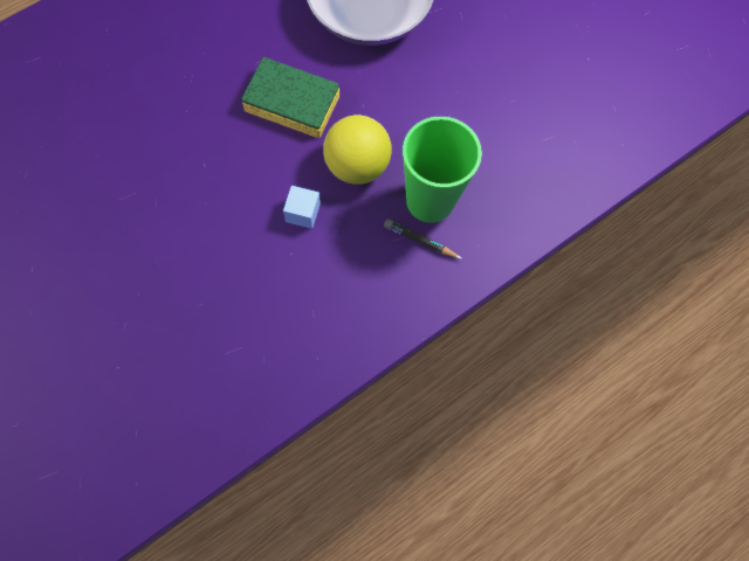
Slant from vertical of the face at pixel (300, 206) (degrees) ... 90
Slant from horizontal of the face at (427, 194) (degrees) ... 84
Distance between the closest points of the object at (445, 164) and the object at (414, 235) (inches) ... 0.6
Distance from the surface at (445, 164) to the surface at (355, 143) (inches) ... 3.8
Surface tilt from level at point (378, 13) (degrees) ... 0
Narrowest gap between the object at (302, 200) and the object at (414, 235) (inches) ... 2.8
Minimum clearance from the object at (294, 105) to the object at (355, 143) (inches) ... 0.7
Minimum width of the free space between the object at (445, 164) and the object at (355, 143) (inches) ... 0.9
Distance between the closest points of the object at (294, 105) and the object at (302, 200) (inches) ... 2.9
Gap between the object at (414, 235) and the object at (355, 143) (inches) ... 1.7
